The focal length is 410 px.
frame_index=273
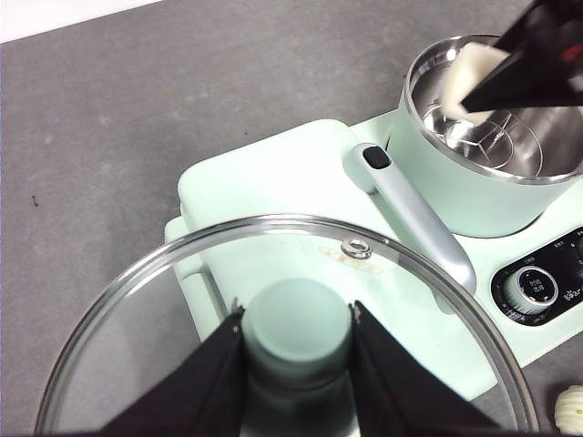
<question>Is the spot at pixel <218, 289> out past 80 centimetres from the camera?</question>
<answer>no</answer>
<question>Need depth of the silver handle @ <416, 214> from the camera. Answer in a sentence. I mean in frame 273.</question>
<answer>From the lens, the silver handle @ <416, 214> is about 28.8 centimetres away.</answer>
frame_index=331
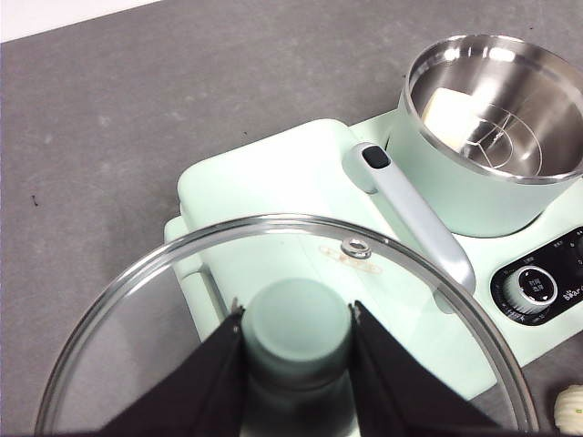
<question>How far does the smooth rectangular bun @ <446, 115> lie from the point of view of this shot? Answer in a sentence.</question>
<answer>The smooth rectangular bun @ <446, 115> is at a depth of 35.7 centimetres.</answer>
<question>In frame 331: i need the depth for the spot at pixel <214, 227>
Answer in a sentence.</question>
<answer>The z-distance from the camera to the spot at pixel <214, 227> is 18.3 centimetres.</answer>
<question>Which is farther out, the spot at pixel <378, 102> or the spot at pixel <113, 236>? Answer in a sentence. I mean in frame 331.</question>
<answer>Out of the spot at pixel <378, 102> and the spot at pixel <113, 236>, the one further from the camera is the spot at pixel <378, 102>.</answer>
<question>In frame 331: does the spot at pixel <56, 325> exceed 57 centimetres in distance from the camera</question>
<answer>no</answer>
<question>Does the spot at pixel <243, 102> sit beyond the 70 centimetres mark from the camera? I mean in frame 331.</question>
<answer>no</answer>
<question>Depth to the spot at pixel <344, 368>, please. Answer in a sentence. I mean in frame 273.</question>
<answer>Relative to the camera, the spot at pixel <344, 368> sits at a depth of 10.3 centimetres.</answer>
